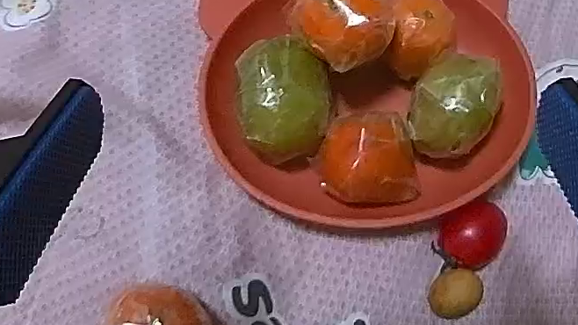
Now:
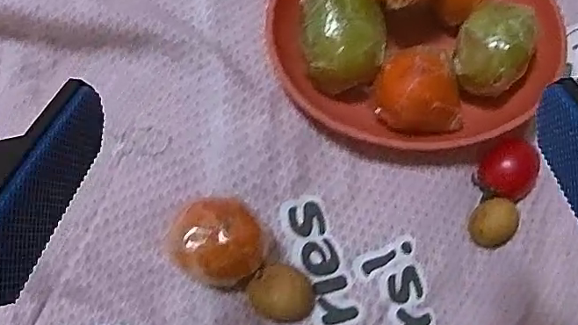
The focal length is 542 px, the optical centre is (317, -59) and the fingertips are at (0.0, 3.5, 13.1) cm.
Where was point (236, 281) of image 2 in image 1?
out of view
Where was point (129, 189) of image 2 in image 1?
[64, 273]
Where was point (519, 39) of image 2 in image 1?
[480, 101]
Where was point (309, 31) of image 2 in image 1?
[244, 100]
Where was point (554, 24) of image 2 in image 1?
[523, 71]
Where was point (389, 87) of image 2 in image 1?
[334, 160]
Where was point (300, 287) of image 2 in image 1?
out of view
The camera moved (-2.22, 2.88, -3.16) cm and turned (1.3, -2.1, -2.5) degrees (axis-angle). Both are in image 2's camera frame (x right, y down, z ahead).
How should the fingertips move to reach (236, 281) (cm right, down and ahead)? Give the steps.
Same point in image 1: out of view, so can't triangulate
Estimated depth: about 18.3 cm
Right of the camera: about -3.2 cm
Down from the camera: about 13.5 cm
From the fingertips = (right, down, depth) - fingertips = (-3.2, 13.5, 18.3) - (0.0, 3.5, 13.1) = (-3.2, 10.0, 5.2) cm
Would closing now pinch that exact spot? no
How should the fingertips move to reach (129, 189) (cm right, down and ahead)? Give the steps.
Same point in image 1: (64, 273)
Lens distortion: too large to triangulate
Estimated depth: about 20.7 cm
Right of the camera: about -8.1 cm
Down from the camera: about 10.7 cm
From the fingertips = (right, down, depth) - fingertips = (-8.1, 10.7, 20.7) - (0.0, 3.5, 13.1) = (-8.1, 7.2, 7.6) cm
Would closing now pinch that exact spot? no
